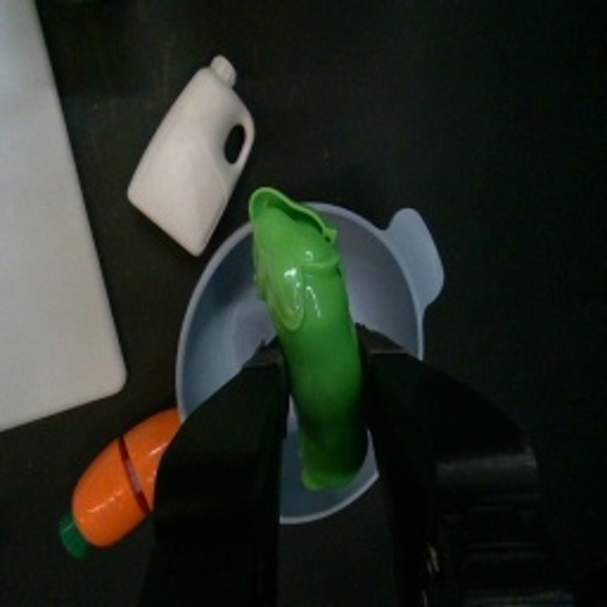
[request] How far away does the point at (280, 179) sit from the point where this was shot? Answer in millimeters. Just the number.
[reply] 222
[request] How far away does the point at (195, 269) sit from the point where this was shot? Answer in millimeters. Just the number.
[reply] 219
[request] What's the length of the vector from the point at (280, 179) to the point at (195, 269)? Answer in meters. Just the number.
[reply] 0.064
